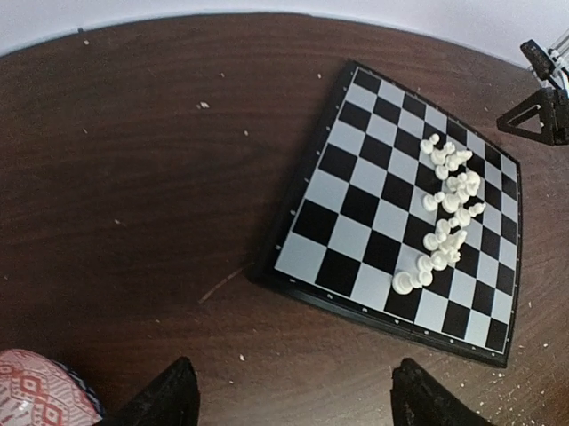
> How far do you reckon the surface at (x=403, y=250) is from the surface at (x=462, y=107)?
[A] 27.0 centimetres
[B] 12.7 centimetres
[C] 121.4 centimetres
[D] 57.2 centimetres
A
> Could you tell me how far apart the surface at (x=244, y=157) and the surface at (x=348, y=290) really are?
[A] 22.2 centimetres
[B] 33.1 centimetres
[C] 49.4 centimetres
[D] 14.9 centimetres
D
> Guess how far the surface at (x=348, y=290) is from the lens.
[A] 34.5 centimetres
[B] 23.1 centimetres
B
> So how far is the surface at (x=338, y=185) from the surface at (x=149, y=194)?
[A] 65.9 centimetres
[B] 26.2 centimetres
[C] 41.5 centimetres
[D] 16.5 centimetres
D
> Tell me the distance between the camera and the surface at (x=403, y=250).
[A] 7.7 centimetres
[B] 25.2 centimetres
[C] 11.4 centimetres
[D] 17.0 centimetres
B
> how far away is the surface at (x=462, y=107) from the camera in this shot
[A] 36.7 centimetres
[B] 56.9 centimetres
A
